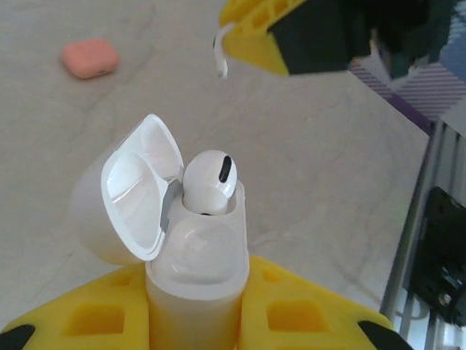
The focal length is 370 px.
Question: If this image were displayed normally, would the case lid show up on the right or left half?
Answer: left

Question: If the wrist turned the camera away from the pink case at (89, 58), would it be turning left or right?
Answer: right

